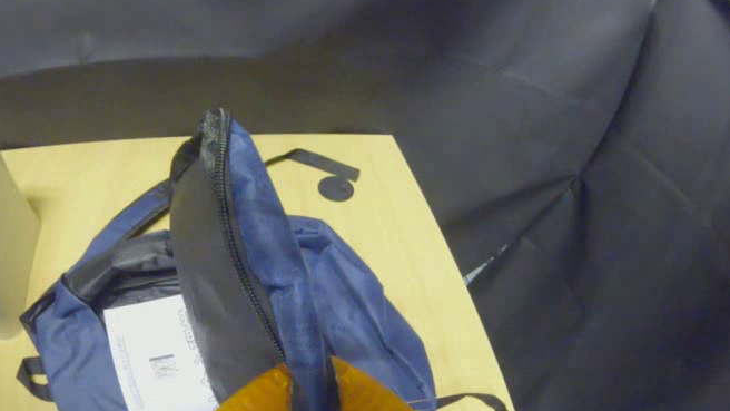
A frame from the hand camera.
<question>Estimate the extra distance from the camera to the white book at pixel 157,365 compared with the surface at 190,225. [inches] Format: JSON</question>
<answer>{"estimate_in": 5.4}</answer>
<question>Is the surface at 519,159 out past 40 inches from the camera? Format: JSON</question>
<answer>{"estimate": false}</answer>
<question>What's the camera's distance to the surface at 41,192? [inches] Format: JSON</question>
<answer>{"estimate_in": 16.6}</answer>
